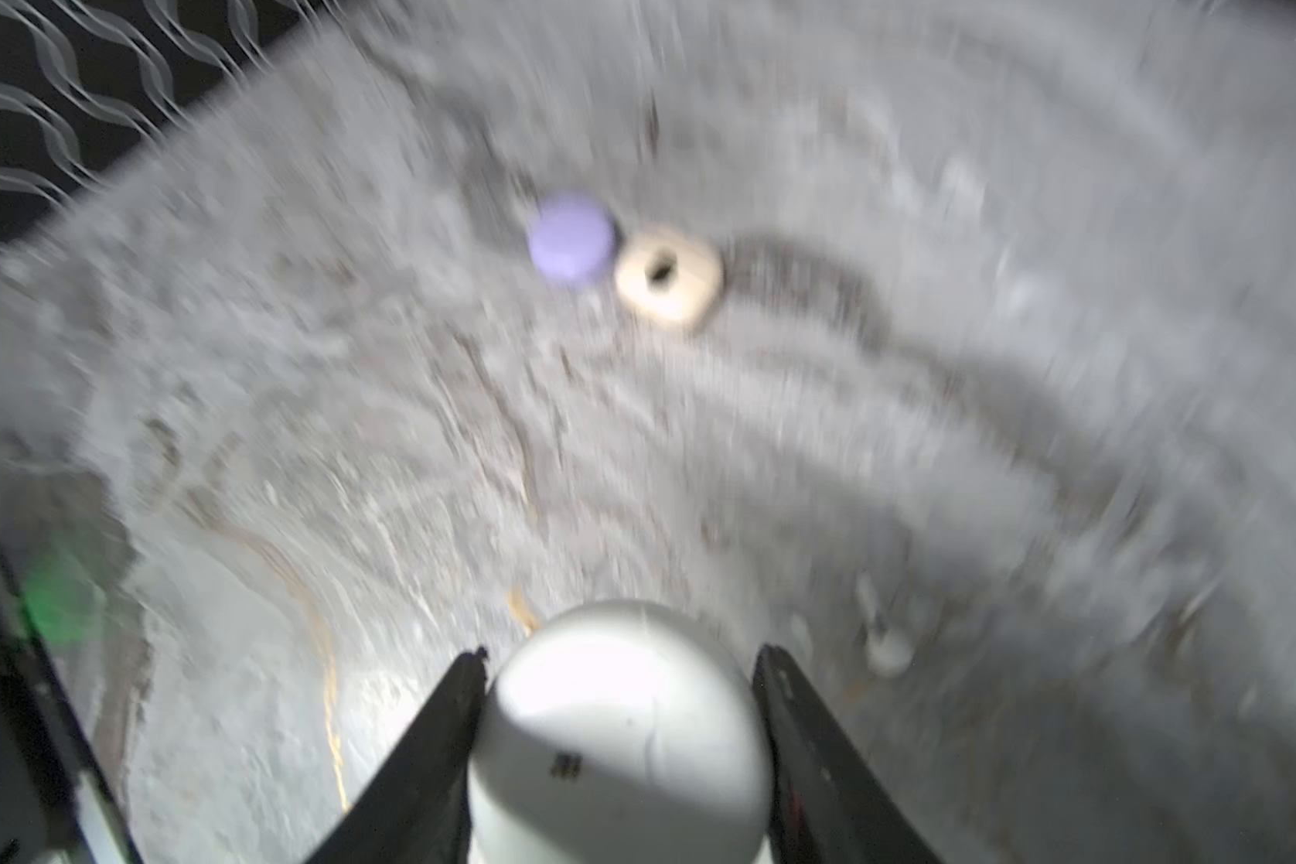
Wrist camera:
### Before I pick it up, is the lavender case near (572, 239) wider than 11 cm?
No

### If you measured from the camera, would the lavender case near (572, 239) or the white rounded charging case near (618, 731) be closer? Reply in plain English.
Of the lavender case near (572, 239) and the white rounded charging case near (618, 731), the camera is closer to the white rounded charging case.

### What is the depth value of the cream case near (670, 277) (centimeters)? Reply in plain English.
The estimated depth of the cream case near (670, 277) from the camera is 26.6 cm.

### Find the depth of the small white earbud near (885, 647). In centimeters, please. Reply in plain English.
The camera is separated from the small white earbud near (885, 647) by 21.0 cm.

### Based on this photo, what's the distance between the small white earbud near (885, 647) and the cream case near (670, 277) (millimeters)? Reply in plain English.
The estimated distance from the cream case near (670, 277) to the small white earbud near (885, 647) is 182 mm.

